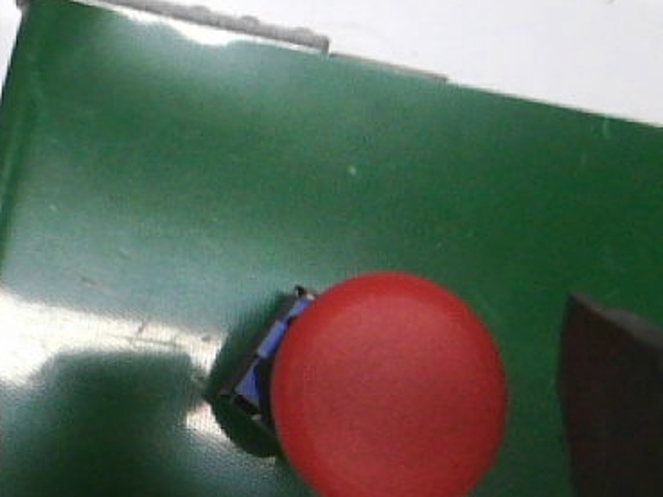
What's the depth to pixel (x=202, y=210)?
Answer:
Looks like 0.21 m.
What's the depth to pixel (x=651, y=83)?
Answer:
Looks like 0.32 m.
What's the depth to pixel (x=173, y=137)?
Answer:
Looks like 0.21 m.
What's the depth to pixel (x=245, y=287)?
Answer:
Looks like 0.21 m.
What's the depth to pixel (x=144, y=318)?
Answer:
Looks like 0.21 m.
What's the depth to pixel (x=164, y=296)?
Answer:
Looks like 0.21 m.
